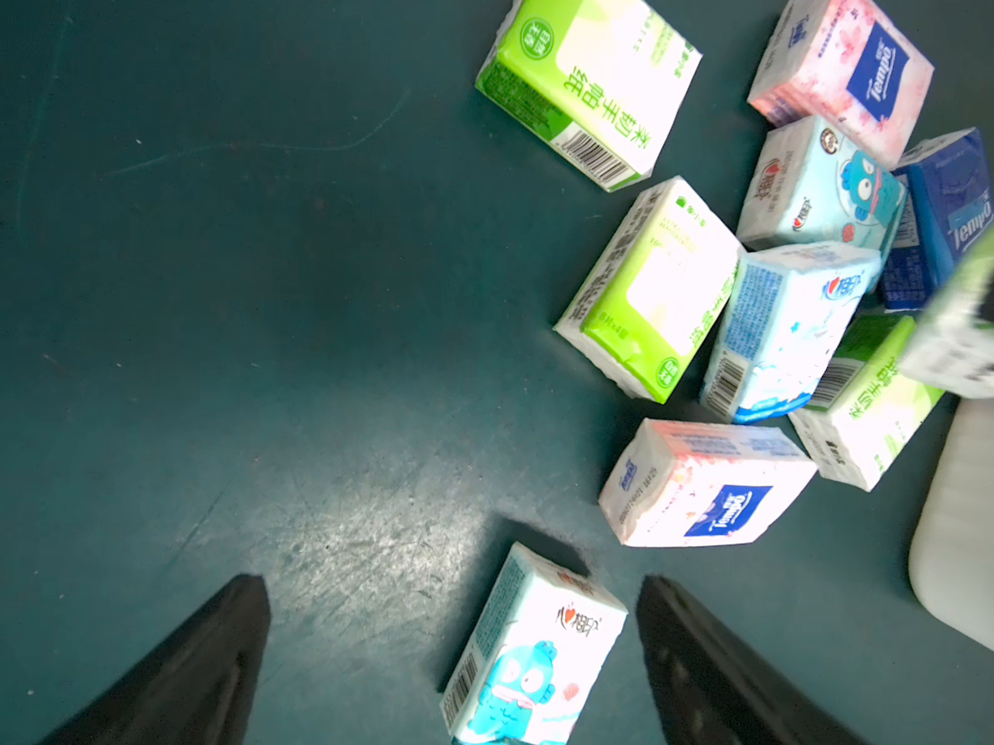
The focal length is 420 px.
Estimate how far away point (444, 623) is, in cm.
18.6
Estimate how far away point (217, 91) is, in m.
0.147
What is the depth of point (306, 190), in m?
0.157
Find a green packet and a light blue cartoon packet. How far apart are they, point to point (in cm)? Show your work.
Green packet: pixel (588, 69), depth ≈ 15.2 cm
Light blue cartoon packet: pixel (550, 623), depth ≈ 16.9 cm
Difference across the image ≈ 19.8 cm
Depth difference = 16.9 - 15.2 = 1.7 cm
Total distance = √(difference across the image² + depth difference²) = √(19.8² + 1.7²) = 19.9 cm
